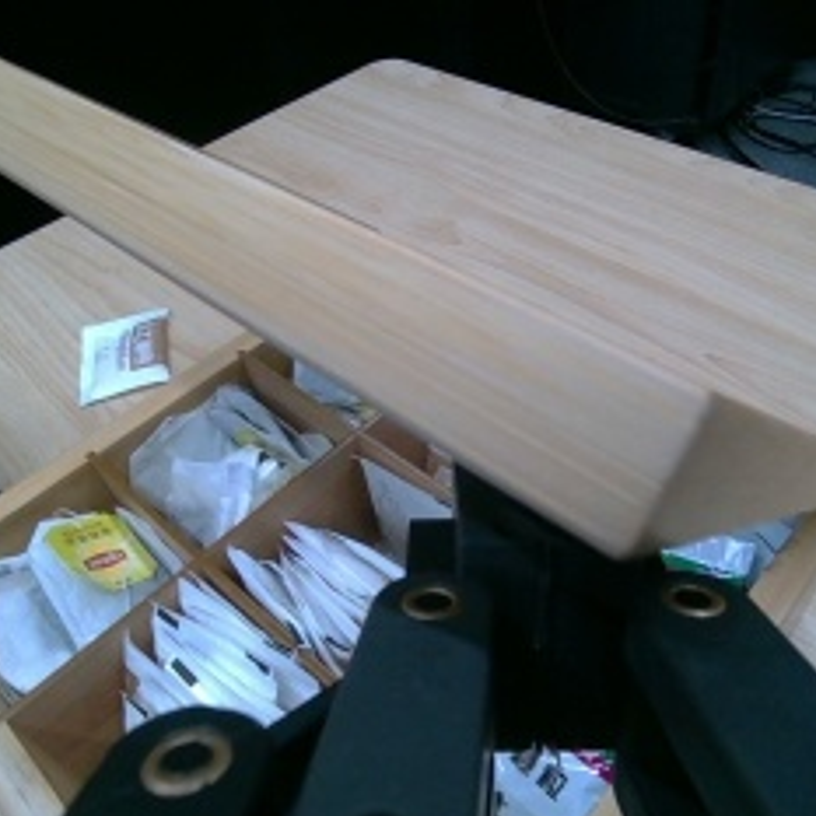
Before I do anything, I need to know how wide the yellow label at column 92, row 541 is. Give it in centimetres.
About 2.4 centimetres.
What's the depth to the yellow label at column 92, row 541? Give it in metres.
About 0.264 metres.
